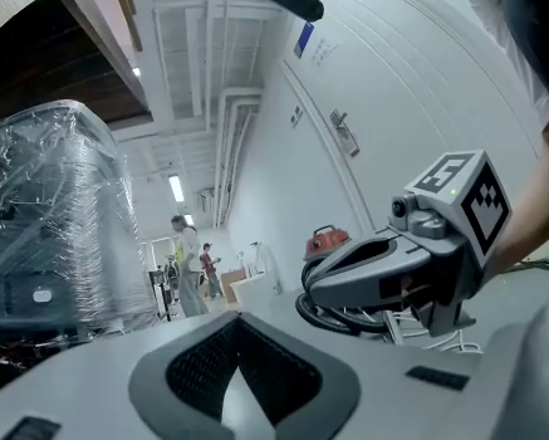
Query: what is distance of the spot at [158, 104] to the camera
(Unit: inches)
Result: 69.2 inches
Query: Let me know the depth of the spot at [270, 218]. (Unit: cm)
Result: 280.7 centimetres
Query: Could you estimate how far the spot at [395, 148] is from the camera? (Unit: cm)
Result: 91.8 centimetres
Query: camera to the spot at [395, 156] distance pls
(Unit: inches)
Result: 36.7 inches
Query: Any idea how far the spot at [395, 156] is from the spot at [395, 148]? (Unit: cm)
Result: 3.9 centimetres
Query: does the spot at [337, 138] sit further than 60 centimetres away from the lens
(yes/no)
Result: Yes
